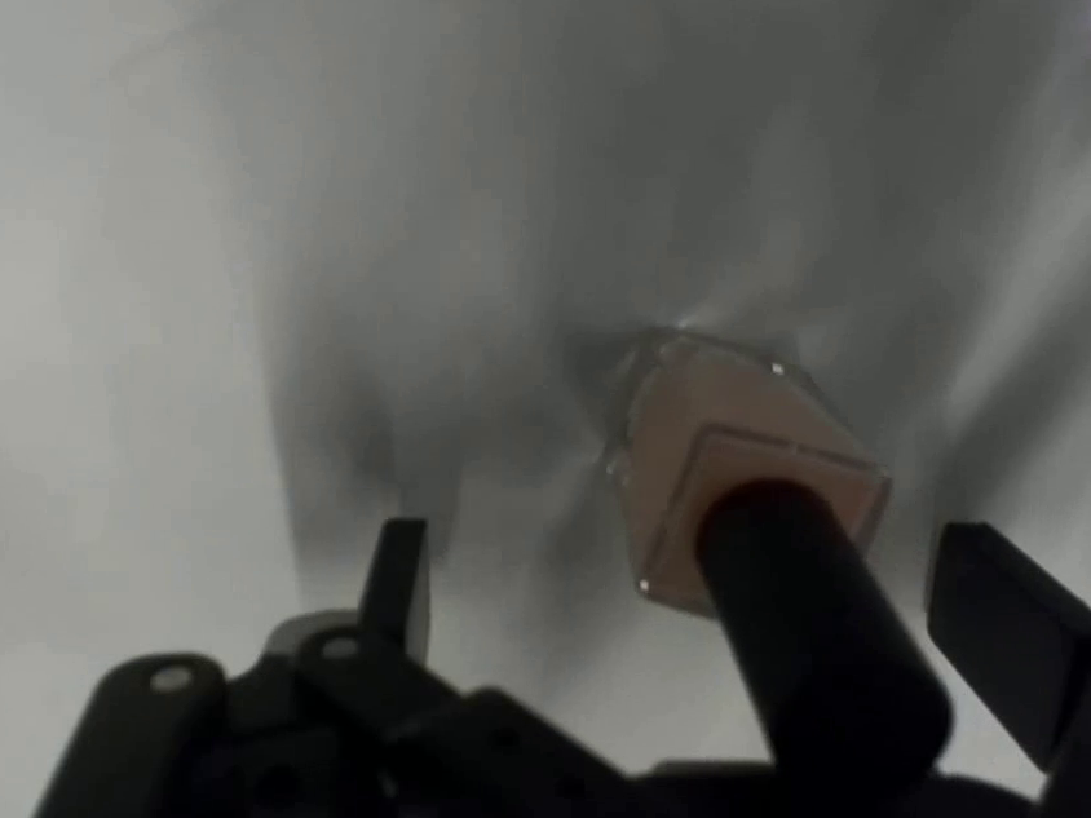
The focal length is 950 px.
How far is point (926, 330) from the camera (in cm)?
15.5
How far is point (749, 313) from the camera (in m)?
0.15
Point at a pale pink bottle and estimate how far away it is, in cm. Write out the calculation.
Pixel: (709, 397)
Edge pixels: (616, 499), (830, 410)
Span in the image = √((830 − 616)² + (499 − 410)²) = 232 px
Real span ≈ 3.3 cm
Distance from the camera = focal length × real span ÷ span in the image = 950 × 3.3 ÷ 232 = 13.5 cm
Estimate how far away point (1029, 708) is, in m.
0.13
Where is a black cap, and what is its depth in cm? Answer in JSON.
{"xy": [825, 648], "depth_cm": 9.4}
